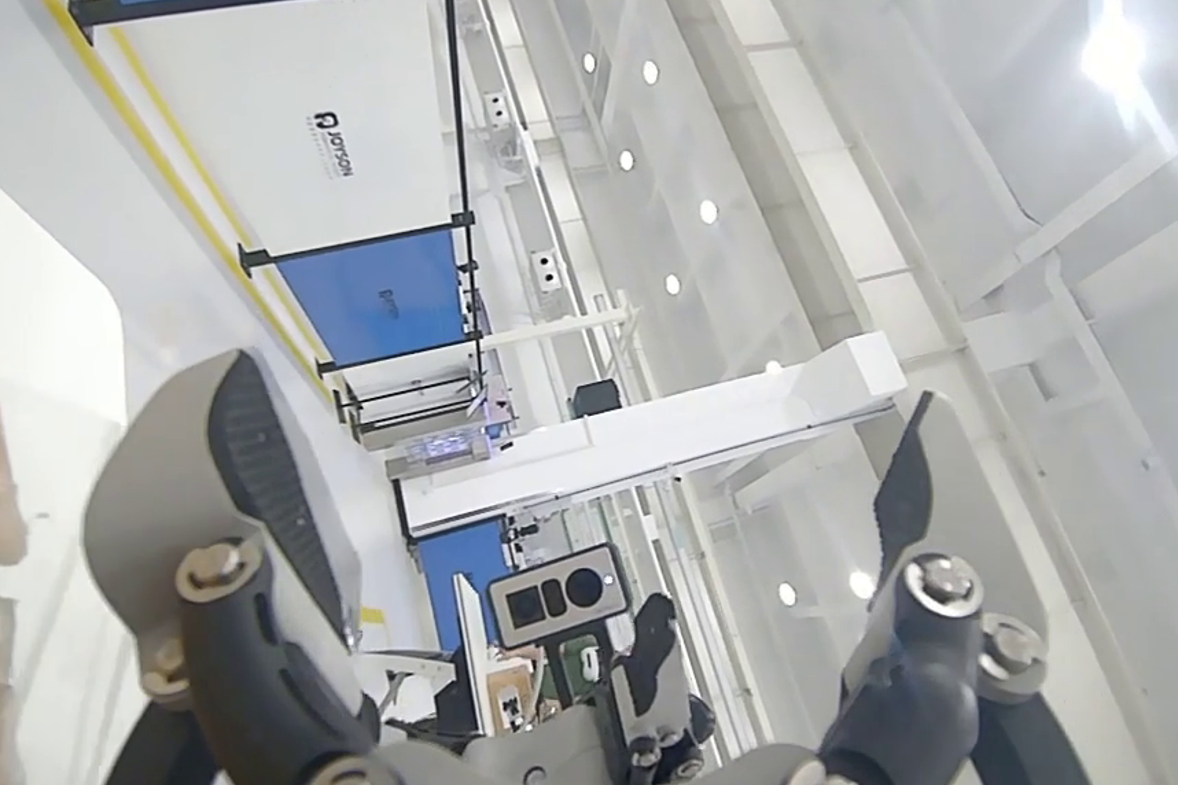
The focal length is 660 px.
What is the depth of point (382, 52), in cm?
231.5
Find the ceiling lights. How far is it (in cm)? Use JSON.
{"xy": [1112, 50], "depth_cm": 580.4}
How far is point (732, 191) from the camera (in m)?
8.586
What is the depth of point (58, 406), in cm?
41.3
